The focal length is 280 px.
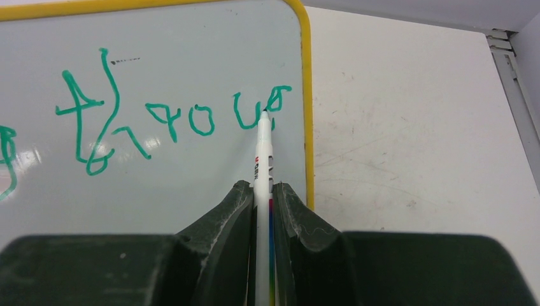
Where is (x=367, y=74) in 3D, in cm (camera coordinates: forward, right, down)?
(45.4, 16.4, -12.9)

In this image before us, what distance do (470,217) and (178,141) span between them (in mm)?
371

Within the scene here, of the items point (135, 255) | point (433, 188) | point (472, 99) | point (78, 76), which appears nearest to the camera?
point (135, 255)

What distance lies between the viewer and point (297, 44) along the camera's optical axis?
160mm

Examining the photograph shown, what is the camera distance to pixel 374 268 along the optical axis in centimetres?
3.0

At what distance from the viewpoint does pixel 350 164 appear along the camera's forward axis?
1.229 ft

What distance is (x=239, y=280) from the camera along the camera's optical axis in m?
0.079

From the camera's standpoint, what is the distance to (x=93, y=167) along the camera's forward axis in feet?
0.547

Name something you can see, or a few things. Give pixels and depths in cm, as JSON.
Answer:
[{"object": "white marker", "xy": [262, 160], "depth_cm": 14.2}]

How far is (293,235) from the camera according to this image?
74mm

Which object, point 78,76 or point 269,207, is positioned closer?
point 269,207

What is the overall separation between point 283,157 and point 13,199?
0.550 ft

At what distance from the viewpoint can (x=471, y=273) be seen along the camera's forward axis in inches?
1.15

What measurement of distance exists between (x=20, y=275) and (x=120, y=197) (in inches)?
6.52

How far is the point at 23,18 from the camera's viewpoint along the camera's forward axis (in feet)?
0.423

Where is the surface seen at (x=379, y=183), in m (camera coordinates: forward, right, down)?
(0.364, 0.147, 0.041)

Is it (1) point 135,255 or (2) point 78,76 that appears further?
(2) point 78,76

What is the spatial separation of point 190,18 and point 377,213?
1.001 ft
